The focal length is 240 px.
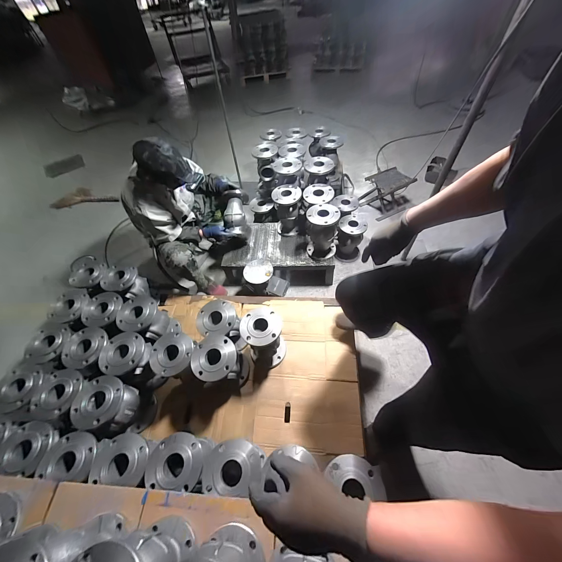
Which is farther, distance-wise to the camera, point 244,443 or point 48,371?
point 48,371

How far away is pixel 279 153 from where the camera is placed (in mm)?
1659

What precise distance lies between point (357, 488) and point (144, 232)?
4.922 ft

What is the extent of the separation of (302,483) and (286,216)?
52.40 inches

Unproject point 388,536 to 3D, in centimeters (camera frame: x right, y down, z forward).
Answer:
(12.2, 28.9, 26.9)

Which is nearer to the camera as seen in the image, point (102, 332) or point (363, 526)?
point (363, 526)

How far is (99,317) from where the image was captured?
108.5cm

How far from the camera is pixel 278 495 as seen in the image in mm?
337

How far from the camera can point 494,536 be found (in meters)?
0.249

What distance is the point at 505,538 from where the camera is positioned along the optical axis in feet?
0.807

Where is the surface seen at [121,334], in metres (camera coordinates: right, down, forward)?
(-0.694, 0.231, 1.030)

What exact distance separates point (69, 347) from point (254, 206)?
1.375 m

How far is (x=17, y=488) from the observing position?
725 mm

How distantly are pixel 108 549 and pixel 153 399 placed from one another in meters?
0.716

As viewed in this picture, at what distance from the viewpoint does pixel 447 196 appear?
47.8 cm

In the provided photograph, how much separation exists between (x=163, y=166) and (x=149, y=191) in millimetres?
218

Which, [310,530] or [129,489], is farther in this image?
[129,489]

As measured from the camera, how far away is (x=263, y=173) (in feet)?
5.601

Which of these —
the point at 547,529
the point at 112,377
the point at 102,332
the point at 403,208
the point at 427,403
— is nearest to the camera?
the point at 547,529

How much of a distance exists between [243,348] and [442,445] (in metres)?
0.864

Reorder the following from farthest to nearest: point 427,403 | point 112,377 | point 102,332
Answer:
point 102,332, point 112,377, point 427,403

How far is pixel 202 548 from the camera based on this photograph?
52.5cm

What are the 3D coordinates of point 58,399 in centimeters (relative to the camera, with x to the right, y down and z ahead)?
(-84.3, 44.7, 89.8)
